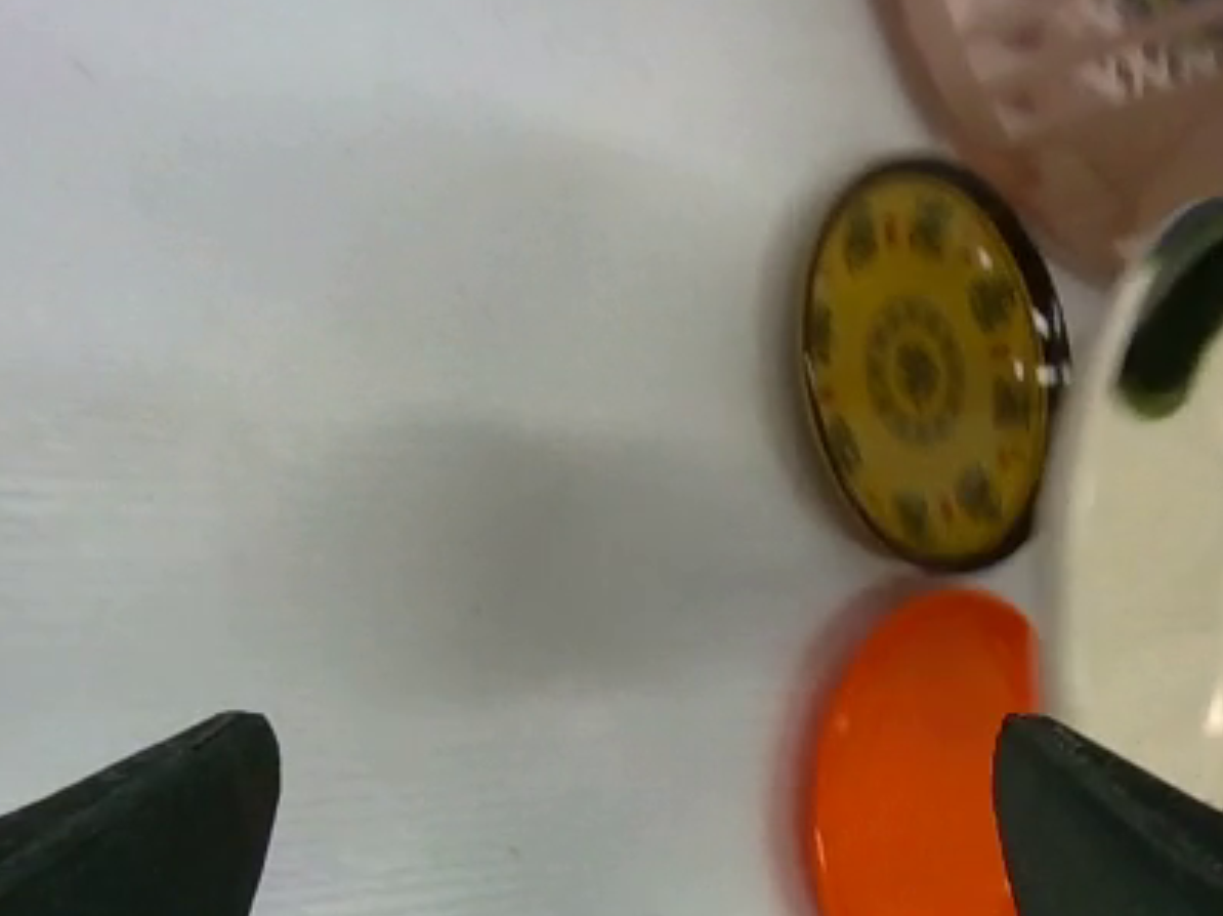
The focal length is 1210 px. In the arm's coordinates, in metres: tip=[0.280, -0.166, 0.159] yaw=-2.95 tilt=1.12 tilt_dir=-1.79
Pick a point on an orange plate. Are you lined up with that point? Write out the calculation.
Orange plate: pixel (917, 840)
Where the gripper would land if it went straight down: (204, 727)
Offset right in the image: about 0.247 m
Offset up in the image: about -0.043 m
Image right, in the arm's axes = (cos(yaw), sin(yaw)) = (cos(-2.95), sin(-2.95)) = (-0.982, -0.190)
Image up, in the arm's axes = (-sin(yaw), cos(yaw)) = (0.190, -0.982)
Move = offset right * image right + offset up * image up = 0.247 * (-0.982, -0.190) + (-0.043) * (0.190, -0.982) = (-0.251, -0.005) m
Goal = tip + move = (0.280, -0.166) + (-0.251, -0.005) = (0.029, -0.171) m
Distance to move = sqrt((-0.251)^2 + (-0.005)^2) = 0.251 m
Lined up (within 0.02 m)? 0.251 >= 0.02, so no
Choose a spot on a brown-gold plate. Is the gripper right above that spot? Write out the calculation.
Brown-gold plate: pixel (926, 361)
Where the gripper would land if it went straight down: (204, 727)
Offset right in the image: about 0.251 m
Offset up in the image: about 0.131 m
Image right, in the arm's axes = (cos(yaw), sin(yaw)) = (cos(-2.95), sin(-2.95)) = (-0.982, -0.190)
Image up, in the arm's axes = (-sin(yaw), cos(yaw)) = (0.190, -0.982)
Move = offset right * image right + offset up * image up = 0.251 * (-0.982, -0.190) + 0.131 * (0.190, -0.982) = (-0.222, -0.176) m
Goal = tip + move = (0.280, -0.166) + (-0.222, -0.176) = (0.058, -0.342) m
Distance to move = sqrt((-0.222)^2 + (-0.176)^2) = 0.283 m
Lined up (within 0.02 m)? 0.283 >= 0.02, so no
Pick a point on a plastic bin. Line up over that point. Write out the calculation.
Plastic bin: pixel (1132, 69)
Where the gripper would land if it went straight down: (204, 727)
Offset right in the image: about 0.252 m
Offset up in the image: about 0.207 m
Image right, in the arm's axes = (cos(yaw), sin(yaw)) = (cos(-2.95), sin(-2.95)) = (-0.982, -0.190)
Image up, in the arm's axes = (-sin(yaw), cos(yaw)) = (0.190, -0.982)
Move = offset right * image right + offset up * image up = 0.252 * (-0.982, -0.190) + 0.207 * (0.190, -0.982) = (-0.208, -0.251) m
Goal = tip + move = (0.280, -0.166) + (-0.208, -0.251) = (0.072, -0.417) m
Distance to move = sqrt((-0.208)^2 + (-0.251)^2) = 0.326 m
Lined up before moving (within 0.02 m)? 0.326 >= 0.02, so no
